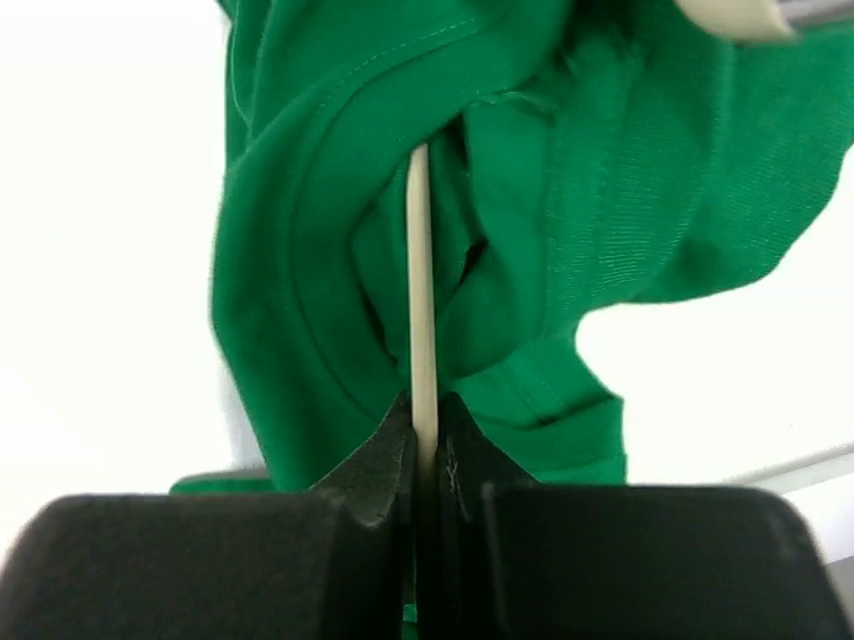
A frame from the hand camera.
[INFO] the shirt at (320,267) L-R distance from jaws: left 3 centimetres
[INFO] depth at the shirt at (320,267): 14 centimetres
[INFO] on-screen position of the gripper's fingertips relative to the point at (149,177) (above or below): below
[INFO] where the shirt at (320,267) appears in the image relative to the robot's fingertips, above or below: above
